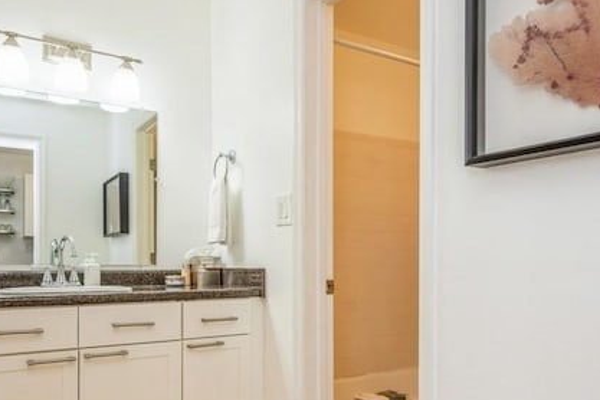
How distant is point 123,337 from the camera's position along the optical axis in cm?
193

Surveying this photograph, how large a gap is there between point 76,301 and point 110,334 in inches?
6.7

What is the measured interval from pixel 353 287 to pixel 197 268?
34.7 inches

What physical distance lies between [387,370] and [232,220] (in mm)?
1262

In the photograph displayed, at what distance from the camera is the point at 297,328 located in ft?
6.62

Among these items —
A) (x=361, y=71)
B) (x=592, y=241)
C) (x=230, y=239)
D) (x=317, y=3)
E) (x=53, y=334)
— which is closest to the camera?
(x=592, y=241)

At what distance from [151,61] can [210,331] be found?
1463 millimetres

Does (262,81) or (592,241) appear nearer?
(592,241)

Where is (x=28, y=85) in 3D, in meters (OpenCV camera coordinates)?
(-1.23, -0.51, 2.44)

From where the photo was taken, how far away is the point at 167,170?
9.09 feet

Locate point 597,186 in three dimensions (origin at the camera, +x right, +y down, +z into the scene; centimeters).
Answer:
(61, -3, 107)

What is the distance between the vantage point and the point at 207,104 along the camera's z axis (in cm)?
288

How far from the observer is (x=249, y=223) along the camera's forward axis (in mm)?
2412

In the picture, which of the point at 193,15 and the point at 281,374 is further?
the point at 193,15

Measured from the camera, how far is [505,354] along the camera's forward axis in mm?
1235

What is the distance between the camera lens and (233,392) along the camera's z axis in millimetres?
2143

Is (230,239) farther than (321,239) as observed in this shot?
Yes

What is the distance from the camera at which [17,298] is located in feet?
5.76

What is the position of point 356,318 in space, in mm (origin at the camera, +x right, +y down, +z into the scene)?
(309, 656, 2867)

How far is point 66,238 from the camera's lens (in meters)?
2.44

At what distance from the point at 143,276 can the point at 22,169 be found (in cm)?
72

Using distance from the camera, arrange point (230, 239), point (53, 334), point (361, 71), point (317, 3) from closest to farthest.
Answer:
point (53, 334) → point (317, 3) → point (230, 239) → point (361, 71)

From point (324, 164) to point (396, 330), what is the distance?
1360 millimetres
